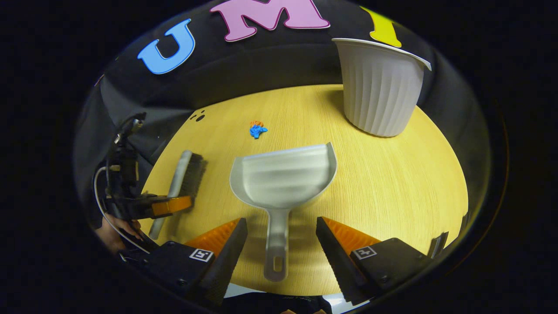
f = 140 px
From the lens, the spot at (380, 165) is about 0.227 metres away.
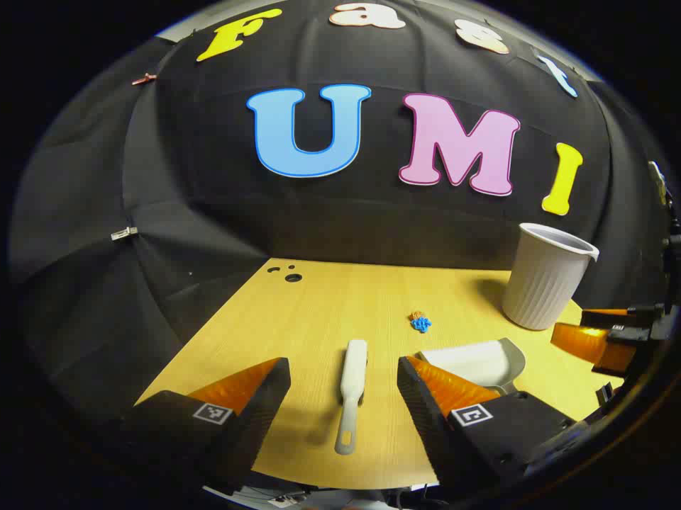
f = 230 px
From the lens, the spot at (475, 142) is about 0.491 metres away.
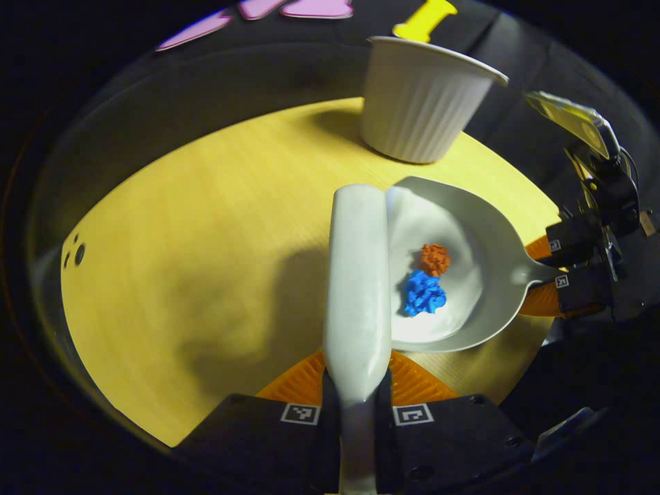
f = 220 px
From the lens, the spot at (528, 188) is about 0.323 metres away.
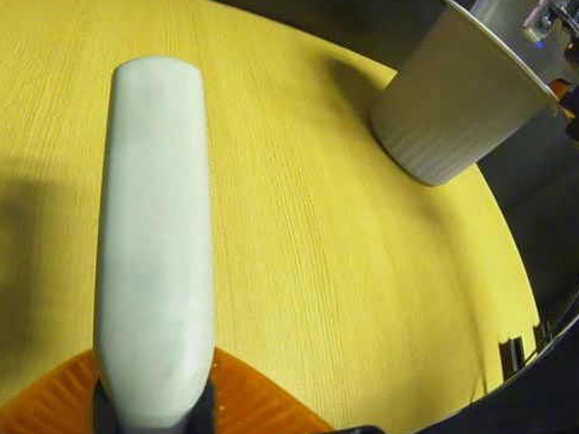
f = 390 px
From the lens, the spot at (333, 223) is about 0.403 metres away.
